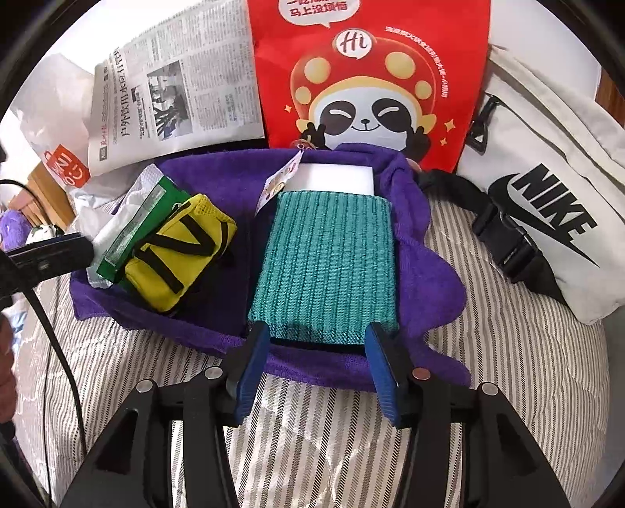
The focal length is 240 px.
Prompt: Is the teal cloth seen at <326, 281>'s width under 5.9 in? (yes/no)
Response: Yes

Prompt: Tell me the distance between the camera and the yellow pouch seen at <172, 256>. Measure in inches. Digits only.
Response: 6.8

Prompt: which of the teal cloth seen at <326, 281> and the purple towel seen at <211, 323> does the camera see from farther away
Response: purple towel

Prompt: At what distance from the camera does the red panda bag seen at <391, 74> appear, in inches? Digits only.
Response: 6.5

